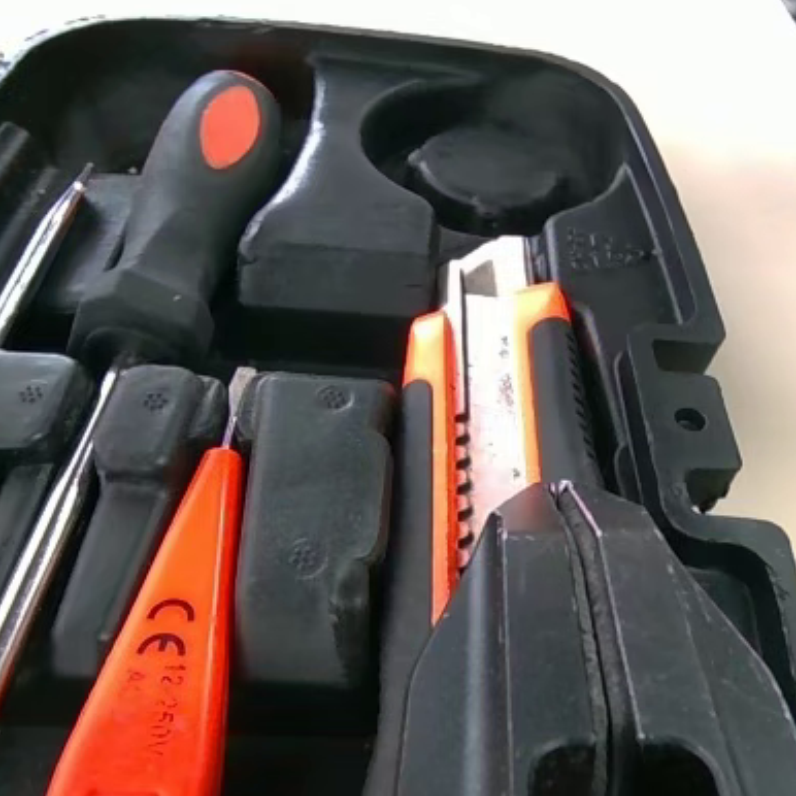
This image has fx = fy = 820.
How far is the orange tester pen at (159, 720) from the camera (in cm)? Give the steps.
Actual size ~ 1.6 cm
Edges: (89, 697), (224, 743)
Size in the image = sqrt((224 - 89)**2 + (743 - 697)**2) = 143 px
Depth = focal length * actual size / size in the image = 820 * 1.6 / 143 = 9.2 cm
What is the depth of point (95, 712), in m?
0.093
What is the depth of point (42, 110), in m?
0.175
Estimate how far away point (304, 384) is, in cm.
12.6
